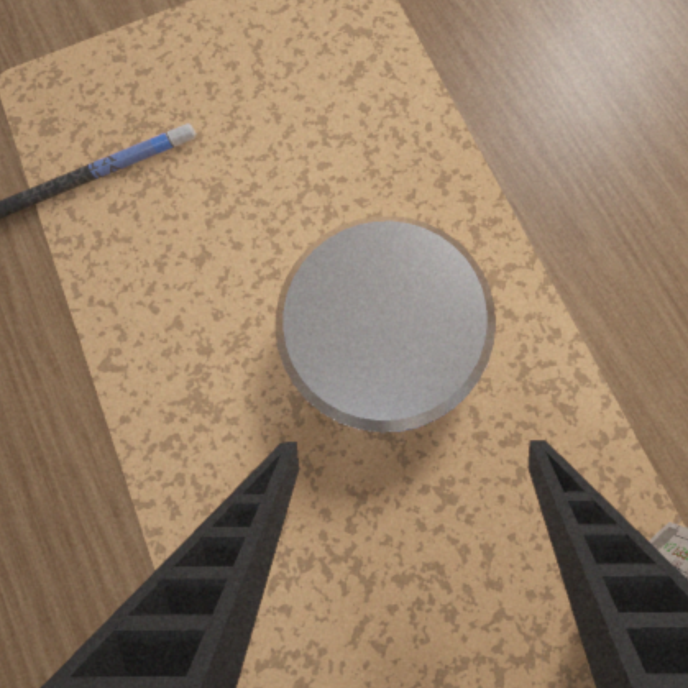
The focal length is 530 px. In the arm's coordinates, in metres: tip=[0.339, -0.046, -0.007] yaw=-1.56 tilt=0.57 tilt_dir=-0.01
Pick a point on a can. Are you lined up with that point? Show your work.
Can: at (385, 324)
Where the gripper would land: (411, 448)
Gap right in the image: about -0.010 m
Gap up in the image: about 0.046 m
Image right, in the arm's axes = (cos(yaw), sin(yaw)) = (cos(-1.56), sin(-1.56)) = (0.011, -1.000)
Image up, in the arm's axes = (-sin(yaw), cos(yaw)) = (1.000, 0.011)
Move = gap right * image right + gap up * image up = -0.010 * (0.011, -1.000) + 0.046 * (1.000, 0.011) = (0.046, 0.011) m
New position = tip + move = (0.339, -0.046) + (0.046, 0.011) = (0.385, -0.035) m
Length of the move = sqrt(0.046^2 + 0.011^2) = 0.047 m
Lined up (within 0.02 m)? 0.047 >= 0.02, so no
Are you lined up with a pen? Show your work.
Pen: at (74, 179)
Where the gripper would land: (411, 448)
Gap right in the image: about -0.154 m
Gap up in the image: about 0.122 m
Image right, in the arm's axes = (cos(yaw), sin(yaw)) = (cos(-1.56), sin(-1.56)) = (0.011, -1.000)
Image up, in the arm's axes = (-sin(yaw), cos(yaw)) = (1.000, 0.011)
Move = gap right * image right + gap up * image up = -0.154 * (0.011, -1.000) + 0.122 * (1.000, 0.011) = (0.120, 0.155) m
New position = tip + move = (0.339, -0.046) + (0.120, 0.155) = (0.459, 0.109) m
Length of the move = sqrt(0.120^2 + 0.155^2) = 0.196 m
Lined up (within 0.02 m)? 0.196 >= 0.02, so no
